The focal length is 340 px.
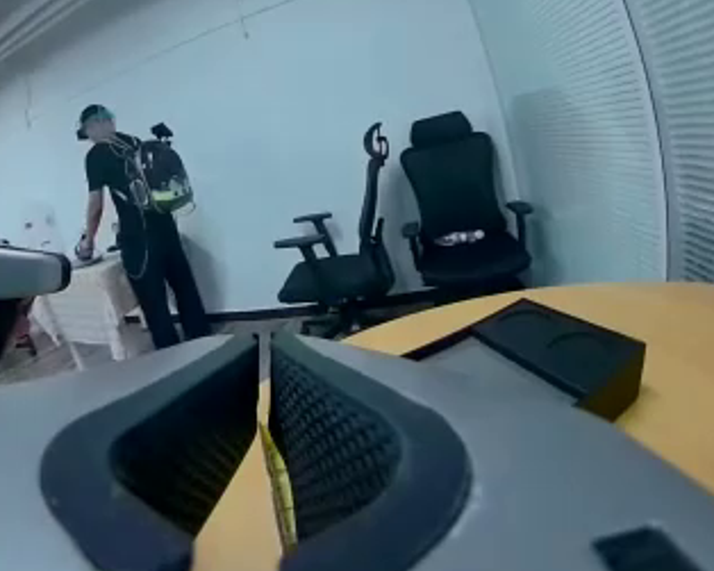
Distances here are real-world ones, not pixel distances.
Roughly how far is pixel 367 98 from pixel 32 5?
2.515m

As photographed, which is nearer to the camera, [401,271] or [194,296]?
[194,296]

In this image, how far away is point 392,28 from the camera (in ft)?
5.500

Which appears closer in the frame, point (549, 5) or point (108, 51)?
point (549, 5)

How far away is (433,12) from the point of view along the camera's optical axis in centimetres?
161.9

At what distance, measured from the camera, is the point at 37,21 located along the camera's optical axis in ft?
4.188

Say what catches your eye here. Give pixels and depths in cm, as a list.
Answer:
- lid (558, 356): 41.4 cm

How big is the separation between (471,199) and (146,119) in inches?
89.67

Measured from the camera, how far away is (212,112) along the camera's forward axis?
6.378 ft

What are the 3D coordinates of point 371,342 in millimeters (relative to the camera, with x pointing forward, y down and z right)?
(679, 106, 28)

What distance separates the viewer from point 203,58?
179.5cm

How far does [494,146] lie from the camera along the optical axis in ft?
6.039

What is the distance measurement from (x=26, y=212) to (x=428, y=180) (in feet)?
11.018

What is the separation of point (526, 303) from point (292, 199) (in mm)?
1829

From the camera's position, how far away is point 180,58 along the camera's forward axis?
1.795 metres

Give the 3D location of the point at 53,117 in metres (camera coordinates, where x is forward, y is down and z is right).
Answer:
(2.001, -1.315, -2.641)

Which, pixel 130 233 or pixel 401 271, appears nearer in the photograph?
pixel 130 233

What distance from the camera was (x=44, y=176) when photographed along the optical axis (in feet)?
7.294
